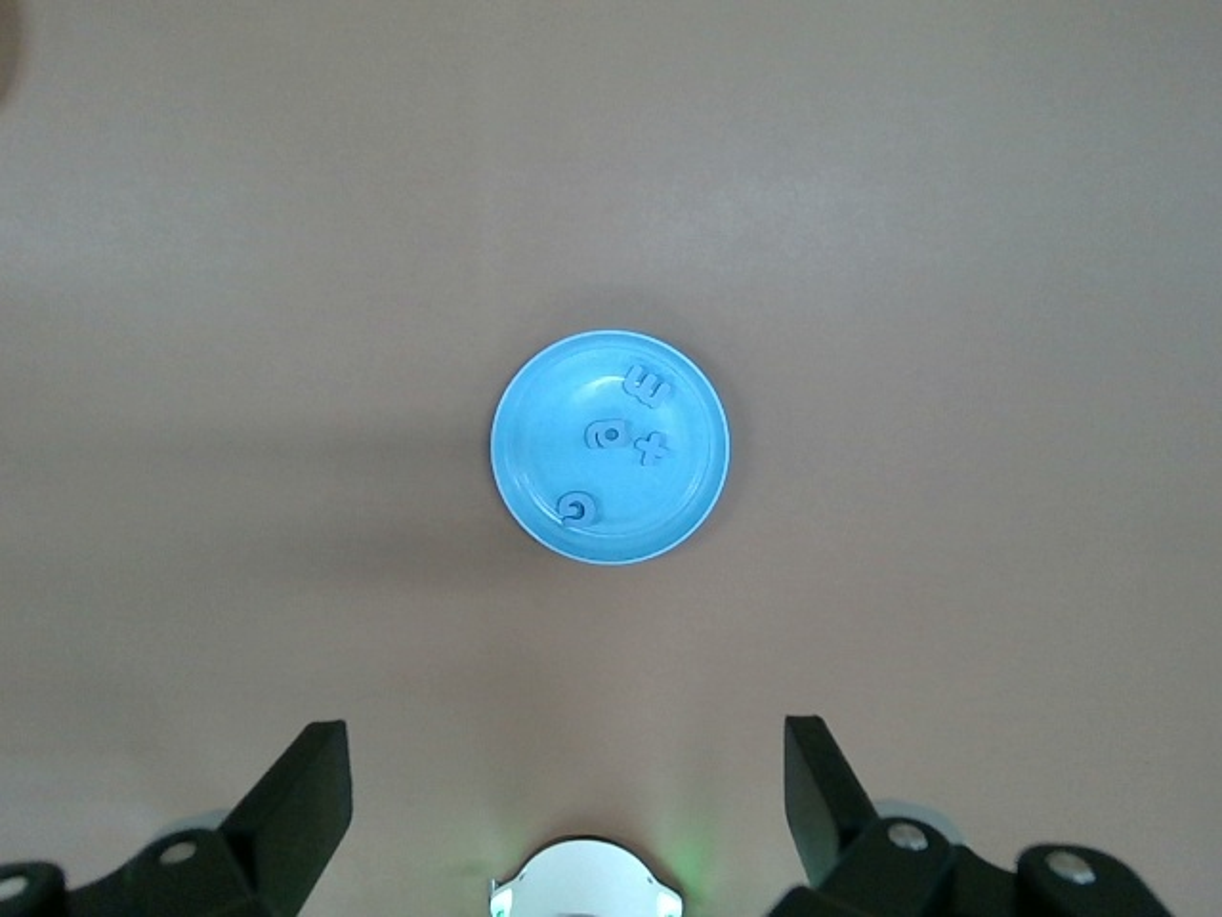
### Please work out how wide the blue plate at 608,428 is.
I'd put it at 19.7 cm.

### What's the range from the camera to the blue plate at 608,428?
Approximately 62.9 cm.

